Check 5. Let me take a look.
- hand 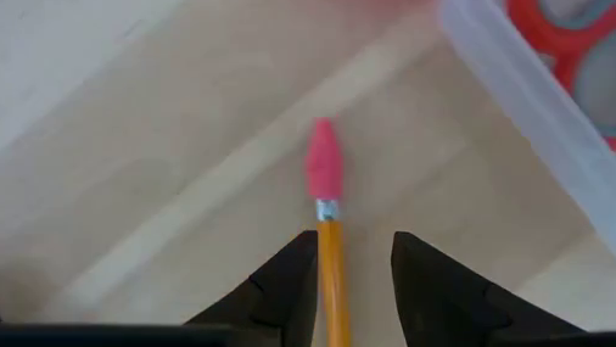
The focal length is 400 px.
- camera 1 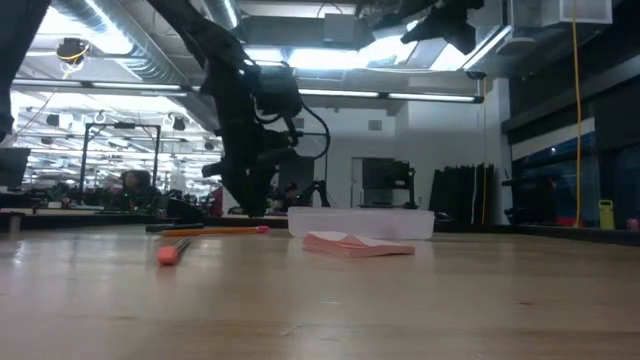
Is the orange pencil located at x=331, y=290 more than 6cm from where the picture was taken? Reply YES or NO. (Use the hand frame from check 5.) YES
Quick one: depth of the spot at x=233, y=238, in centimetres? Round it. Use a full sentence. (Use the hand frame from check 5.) Along the camera's viewing axis, the spot at x=233, y=238 is 13cm out.
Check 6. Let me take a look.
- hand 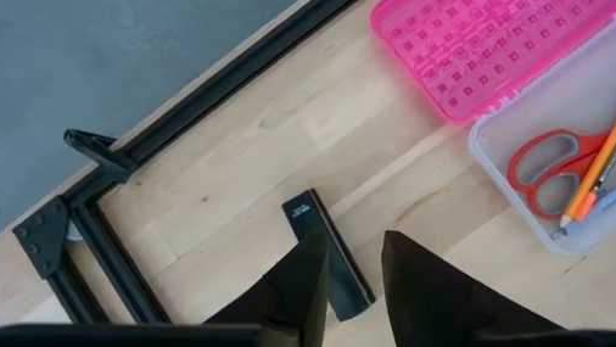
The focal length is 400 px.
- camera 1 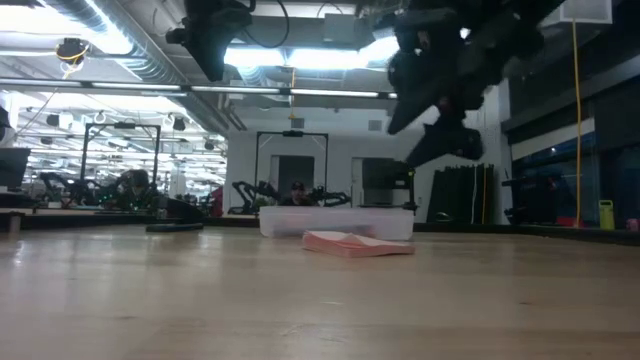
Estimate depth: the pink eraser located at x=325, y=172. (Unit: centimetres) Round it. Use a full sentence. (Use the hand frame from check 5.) The z-distance from the camera to the pink eraser located at x=325, y=172 is 12cm.
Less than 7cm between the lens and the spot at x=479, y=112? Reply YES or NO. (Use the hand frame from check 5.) NO
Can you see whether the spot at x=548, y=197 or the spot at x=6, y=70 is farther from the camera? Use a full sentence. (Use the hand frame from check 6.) Seen from the camera, of the spot at x=548, y=197 and the spot at x=6, y=70 the further one is the spot at x=6, y=70.
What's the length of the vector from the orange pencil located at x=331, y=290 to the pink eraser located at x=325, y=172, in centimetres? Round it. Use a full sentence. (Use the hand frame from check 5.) The orange pencil located at x=331, y=290 and the pink eraser located at x=325, y=172 sit about 4cm from each other.
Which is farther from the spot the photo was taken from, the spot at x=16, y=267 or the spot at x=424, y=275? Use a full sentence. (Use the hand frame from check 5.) Measured from the camera, the farther of the spot at x=16, y=267 and the spot at x=424, y=275 is the spot at x=16, y=267.
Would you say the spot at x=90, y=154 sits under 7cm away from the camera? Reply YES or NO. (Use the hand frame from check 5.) NO
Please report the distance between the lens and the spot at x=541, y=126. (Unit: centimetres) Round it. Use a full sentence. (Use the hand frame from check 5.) The spot at x=541, y=126 has a depth from the camera of 12cm.
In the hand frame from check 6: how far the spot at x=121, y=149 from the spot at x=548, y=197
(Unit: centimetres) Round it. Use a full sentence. The estimated distance from the spot at x=548, y=197 to the spot at x=121, y=149 is 41cm.
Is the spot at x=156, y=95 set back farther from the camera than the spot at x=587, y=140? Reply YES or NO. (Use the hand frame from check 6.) YES
